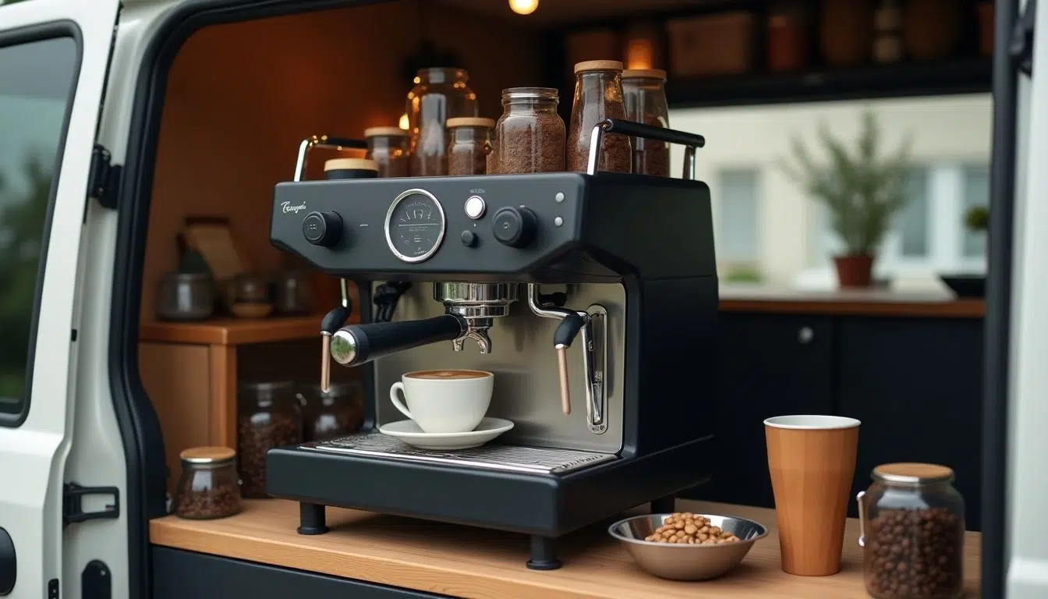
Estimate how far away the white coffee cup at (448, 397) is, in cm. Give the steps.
Edge pixels: (389, 397), (492, 397)
Actual size ≈ 13.0 cm
Size in the image = 492 - 389 = 103 px
Focal length ≈ 1150 px
Distance = focal length · actual size / size in the image = 1150 · 13.0 / 103 = 145.1 cm
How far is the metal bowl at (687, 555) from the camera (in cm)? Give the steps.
Edge pixels: (607, 531), (767, 534)
Actual size ≈ 18.0 cm
Size in the image = √((767 - 607)² + (534 - 531)²) = 160 px
Distance = focal length · actual size / size in the image = 1150 · 18.0 / 160 = 129.4 cm
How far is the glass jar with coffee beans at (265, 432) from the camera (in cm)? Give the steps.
Edge pixels: (267, 381), (267, 497)
Actual size ≈ 18.4 cm
Size in the image = 497 - 381 = 116 px
Distance = focal length · actual size / size in the image = 1150 · 18.4 / 116 = 182.4 cm
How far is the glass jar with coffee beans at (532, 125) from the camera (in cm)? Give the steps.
Edge pixels: (527, 87), (527, 174)
Actual size ≈ 10.7 cm
Size in the image = 174 - 87 = 87 px
Distance = focal length · actual size / size in the image = 1150 · 10.7 / 87 = 141.4 cm
